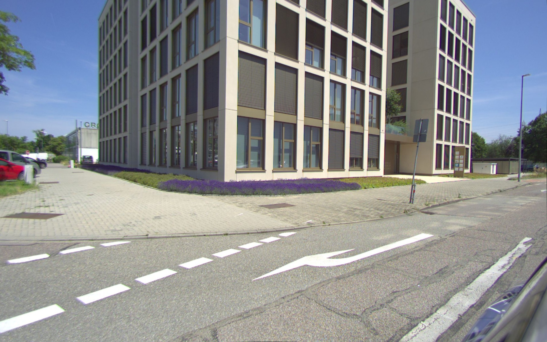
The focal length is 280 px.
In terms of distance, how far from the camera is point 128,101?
31138 millimetres

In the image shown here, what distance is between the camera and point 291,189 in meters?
13.1

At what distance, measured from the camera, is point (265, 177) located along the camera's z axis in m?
17.2

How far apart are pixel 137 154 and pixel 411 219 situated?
26442 millimetres

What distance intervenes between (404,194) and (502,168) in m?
48.0

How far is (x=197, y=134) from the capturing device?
17.8m

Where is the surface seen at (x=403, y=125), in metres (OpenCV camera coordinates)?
(16.35, -4.99, 34.64)

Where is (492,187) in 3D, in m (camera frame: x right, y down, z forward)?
(15.69, 1.35, 19.96)

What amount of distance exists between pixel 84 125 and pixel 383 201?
66800mm

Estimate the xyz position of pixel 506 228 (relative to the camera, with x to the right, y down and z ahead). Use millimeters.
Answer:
(5975, 1493, 7156)

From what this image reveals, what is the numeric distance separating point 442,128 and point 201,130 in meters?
31.1

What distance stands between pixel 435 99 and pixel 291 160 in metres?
24.3

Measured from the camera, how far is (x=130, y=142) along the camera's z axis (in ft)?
103

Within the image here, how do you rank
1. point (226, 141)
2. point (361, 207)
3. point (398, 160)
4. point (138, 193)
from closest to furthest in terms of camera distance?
point (361, 207) → point (138, 193) → point (226, 141) → point (398, 160)

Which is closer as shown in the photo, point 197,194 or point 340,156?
point 197,194

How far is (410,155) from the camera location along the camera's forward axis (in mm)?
35910

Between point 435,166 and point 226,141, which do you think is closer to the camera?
point 226,141

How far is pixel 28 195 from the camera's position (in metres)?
10.9

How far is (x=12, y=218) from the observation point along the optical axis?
283 inches

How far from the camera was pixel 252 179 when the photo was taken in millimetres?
16373

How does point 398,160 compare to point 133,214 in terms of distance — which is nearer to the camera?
point 133,214

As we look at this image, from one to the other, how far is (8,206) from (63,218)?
2.99m

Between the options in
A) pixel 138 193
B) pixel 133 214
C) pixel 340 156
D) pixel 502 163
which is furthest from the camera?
pixel 502 163
